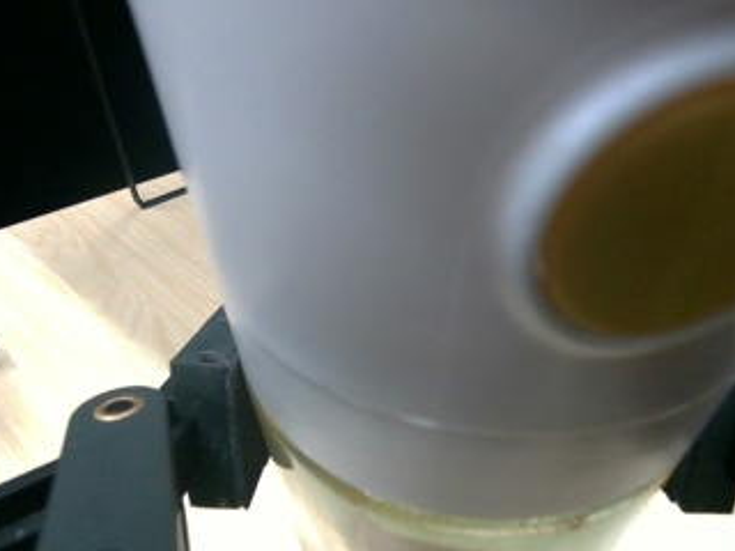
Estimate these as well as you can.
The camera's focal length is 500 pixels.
**For this image, determine the depth of the surface at 214,480. Reply in plain English.**
Around 7.7 centimetres.

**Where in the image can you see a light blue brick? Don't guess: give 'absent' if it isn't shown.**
absent

